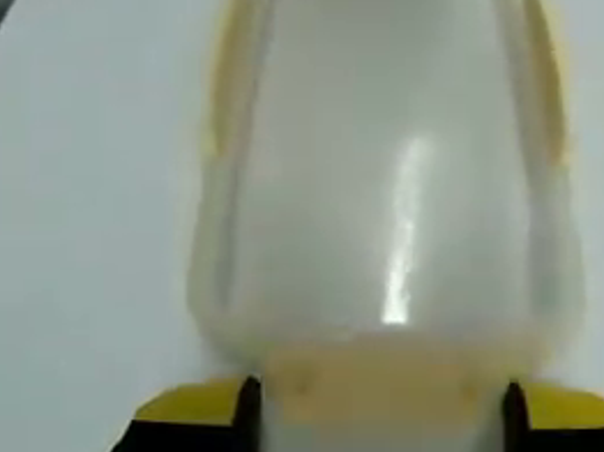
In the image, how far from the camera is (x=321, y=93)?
0.519 ft

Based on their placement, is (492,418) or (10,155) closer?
(492,418)

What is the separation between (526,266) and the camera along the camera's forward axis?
13.0 cm

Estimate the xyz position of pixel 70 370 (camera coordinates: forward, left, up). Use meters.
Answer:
(0.139, 0.074, -0.047)

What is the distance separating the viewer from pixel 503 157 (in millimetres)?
142

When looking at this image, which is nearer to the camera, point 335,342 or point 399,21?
point 335,342

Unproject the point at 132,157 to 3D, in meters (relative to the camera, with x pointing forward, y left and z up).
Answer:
(0.161, 0.059, 0.022)

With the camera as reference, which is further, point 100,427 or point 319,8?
point 319,8

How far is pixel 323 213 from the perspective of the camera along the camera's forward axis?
0.144 m

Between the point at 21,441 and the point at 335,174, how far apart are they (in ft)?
0.456

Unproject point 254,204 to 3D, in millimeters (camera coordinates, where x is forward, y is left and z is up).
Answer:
(148, 14, 6)

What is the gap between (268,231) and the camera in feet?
0.475

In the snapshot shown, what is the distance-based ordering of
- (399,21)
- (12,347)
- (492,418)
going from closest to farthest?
(492,418), (12,347), (399,21)

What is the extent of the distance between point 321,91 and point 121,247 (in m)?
0.084

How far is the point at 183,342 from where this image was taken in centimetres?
13.7

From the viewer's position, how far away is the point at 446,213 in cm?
13.9

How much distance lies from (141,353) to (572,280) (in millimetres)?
129

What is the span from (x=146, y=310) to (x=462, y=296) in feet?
0.303

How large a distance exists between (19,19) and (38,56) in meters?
0.038

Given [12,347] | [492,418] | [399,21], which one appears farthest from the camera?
[399,21]

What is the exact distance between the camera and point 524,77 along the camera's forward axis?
0.151 m

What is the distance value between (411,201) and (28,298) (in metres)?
0.131

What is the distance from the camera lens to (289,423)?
0.125 metres
